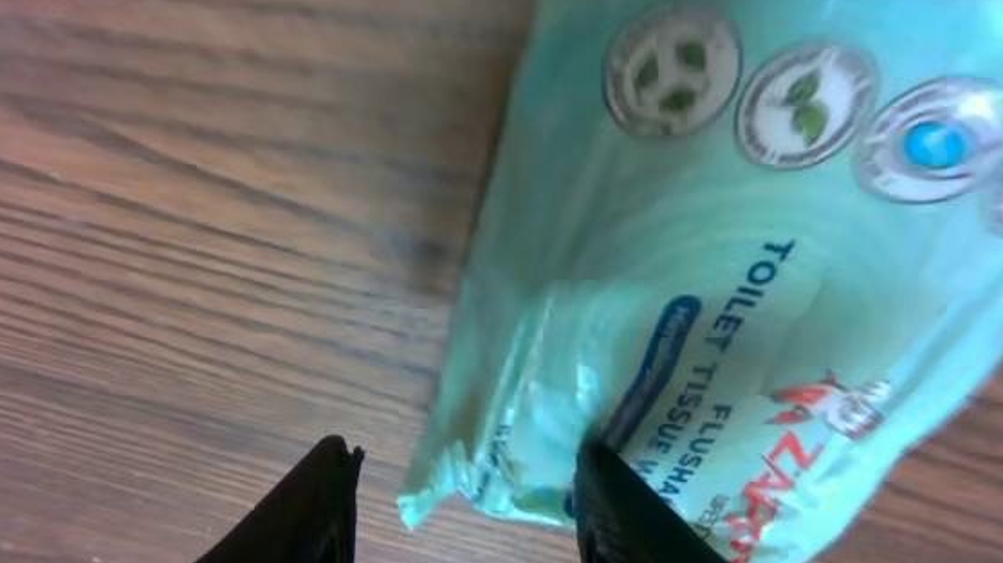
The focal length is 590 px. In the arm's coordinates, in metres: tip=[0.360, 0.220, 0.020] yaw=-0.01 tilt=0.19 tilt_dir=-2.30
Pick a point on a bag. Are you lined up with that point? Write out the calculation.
Bag: pixel (763, 267)
Where the gripper would land: (484, 438)
Gap right in the picture ≈ 0.038 m
Gap up in the picture ≈ 0.036 m
Picture right, in the arm's axes = (cos(yaw), sin(yaw)) = (cos(-0.01), sin(-0.01)) = (1.000, -0.010)
Picture up, in the arm's axes = (-sin(yaw), cos(yaw)) = (0.010, 1.000)
Move = gap right × picture right + gap up × picture up = 0.038 × (1.000, -0.010) + 0.036 × (0.010, 1.000) = (0.038, 0.036) m
Goal = tip + move = (0.360, 0.220) + (0.038, 0.036) = (0.398, 0.256) m
Distance to move = √(0.038² + 0.036²) = 0.052 m
Lined up (within 0.02 m)? 0.052 ≥ 0.02, so no
